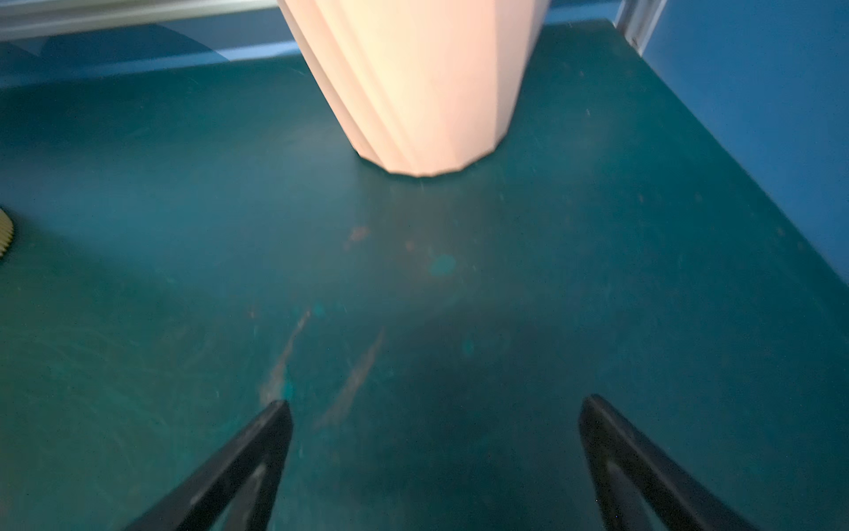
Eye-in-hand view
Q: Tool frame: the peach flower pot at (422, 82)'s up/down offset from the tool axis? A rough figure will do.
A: Up 9 cm.
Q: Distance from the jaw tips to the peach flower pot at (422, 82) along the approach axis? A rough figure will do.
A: About 13 cm.
